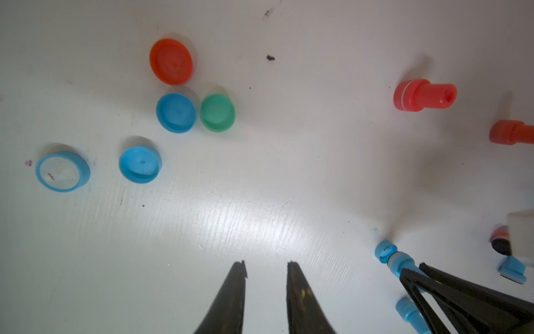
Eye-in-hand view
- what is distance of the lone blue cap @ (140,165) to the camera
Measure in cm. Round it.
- 14 centimeters
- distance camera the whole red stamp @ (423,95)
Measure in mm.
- 157 millimeters
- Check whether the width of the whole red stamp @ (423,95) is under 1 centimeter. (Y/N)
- N
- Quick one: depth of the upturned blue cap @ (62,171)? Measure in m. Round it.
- 0.13 meters
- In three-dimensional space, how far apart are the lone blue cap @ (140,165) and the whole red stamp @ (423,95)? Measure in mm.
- 235 millimeters
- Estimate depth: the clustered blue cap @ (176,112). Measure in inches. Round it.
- 5 inches
